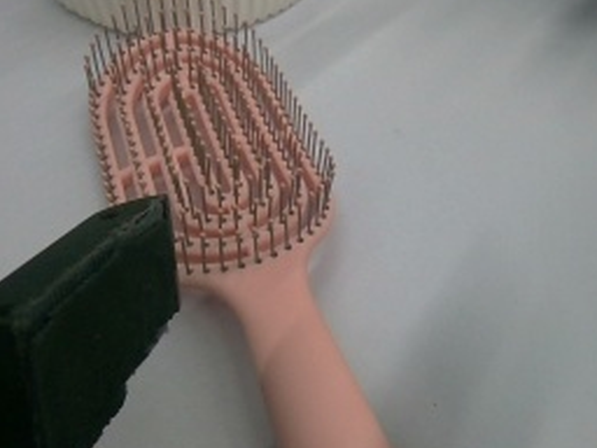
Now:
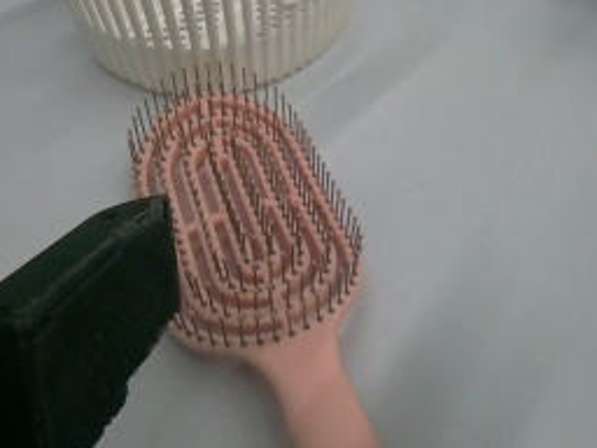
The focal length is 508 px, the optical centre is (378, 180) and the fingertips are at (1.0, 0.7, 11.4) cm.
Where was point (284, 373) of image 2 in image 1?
[249, 301]
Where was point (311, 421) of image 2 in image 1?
[282, 359]
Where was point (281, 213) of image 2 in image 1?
[249, 149]
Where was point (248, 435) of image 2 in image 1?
[211, 368]
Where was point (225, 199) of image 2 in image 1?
[190, 134]
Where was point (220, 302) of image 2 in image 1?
[182, 231]
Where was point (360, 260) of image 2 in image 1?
[331, 195]
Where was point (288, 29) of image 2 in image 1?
out of view
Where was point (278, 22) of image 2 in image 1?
out of view
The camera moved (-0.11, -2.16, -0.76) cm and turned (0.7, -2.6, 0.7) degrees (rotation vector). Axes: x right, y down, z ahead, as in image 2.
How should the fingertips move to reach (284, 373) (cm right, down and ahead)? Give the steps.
Match in image 1: (249, 301)
Lens distortion: small
Corrected for the turn = (249, 301) rotated by (-0.7, 2.6, -0.7) degrees = (274, 308)
Parallax in y = 308 − 373 = -65 px
Pixels from centre = 308 − 180 = 128 px
Depth = (focal length × move down − pixels from centre × move ahead) / parallax = (508 × (-2.16) − 128 × (-0.76)) / (-65) = (-1097.28 − (-97.28)) / (-65) = -1000 / (-65) = 15.4 cm
Right of the camera = (x − centre x) × depth / focal length = (284 − 378) × 15.4 / 508 = -2.8 cm
Down from the camera = (y − centre y) × depth / focal length = (373 − 180) × 15.4 / 508 = 5.9 cm
Offset = (right, down, depth) − fingertips = (-2.8, 5.9, 15.4) − (1.0, 0.7, 11.4) = (-3.8, 5.2, 4.0) cm
Would closing now pinch that exact spot? no
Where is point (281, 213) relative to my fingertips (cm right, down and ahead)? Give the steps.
Match in image 1: (249, 149)
Lens distortion: small
Corrected for the turn = (249, 149) rotated by (-0.7, 2.6, -0.7) degrees = (273, 157)
Parallax in y = 157 − 213 = -56 px
Pixels from centre = 157 − 180 = -23 px
Depth = (focal length × move down − pixels from centre × move ahead) / parallax = (508 × (-2.16) − (-23) × (-0.76)) / (-56) = (-1097.28 − 17.48) / (-56) = -1114.76 / (-56) = 19.9 cm
Right of the camera = (x − centre x) × depth / focal length = (281 − 378) × 19.9 / 508 = -3.8 cm
Down from the camera = (y − centre y) × depth / focal length = (213 − 180) × 19.9 / 508 = 1.3 cm
Offset = (right, down, depth) − fingertips = (-3.8, 1.3, 19.9) − (1.0, 0.7, 11.4) = (-4.8, 0.6, 8.5) cm
Would closing now pinch that exact spot? no
